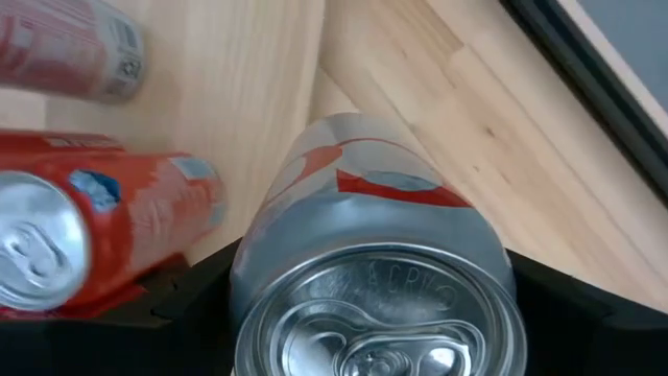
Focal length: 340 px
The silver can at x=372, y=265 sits 64 mm from the camera.
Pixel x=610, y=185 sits 261 mm from the camera.
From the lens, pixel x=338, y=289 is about 65 mm away.
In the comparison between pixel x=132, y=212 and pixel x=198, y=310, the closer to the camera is pixel x=198, y=310.
